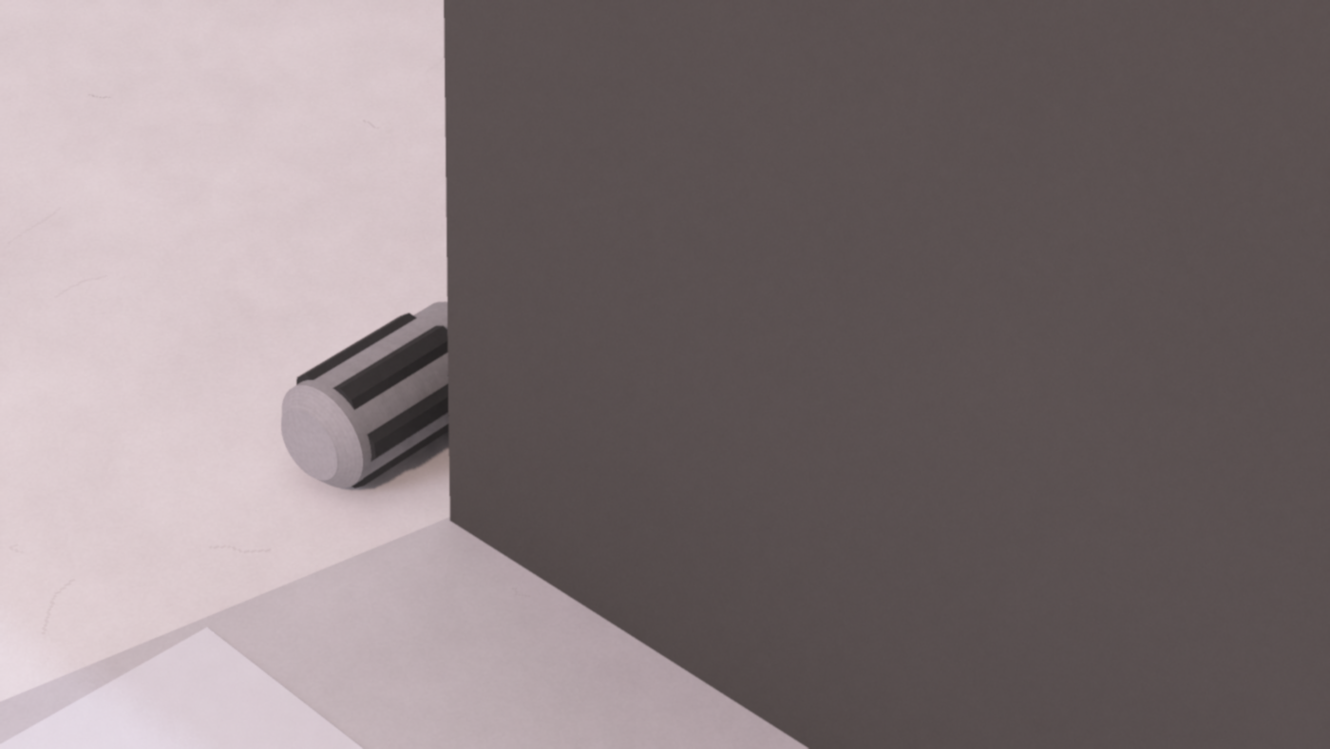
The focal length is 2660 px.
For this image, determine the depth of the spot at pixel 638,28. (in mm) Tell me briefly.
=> The camera is 363 mm from the spot at pixel 638,28.
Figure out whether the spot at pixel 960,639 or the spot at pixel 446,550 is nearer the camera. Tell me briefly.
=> The spot at pixel 960,639 is closer to the camera.
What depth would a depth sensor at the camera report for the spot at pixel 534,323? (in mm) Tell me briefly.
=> Maybe 407 mm.
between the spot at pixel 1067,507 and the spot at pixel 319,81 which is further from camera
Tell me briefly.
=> I think the spot at pixel 319,81.
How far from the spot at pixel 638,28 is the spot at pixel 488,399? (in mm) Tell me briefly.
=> Estimated: 83 mm.
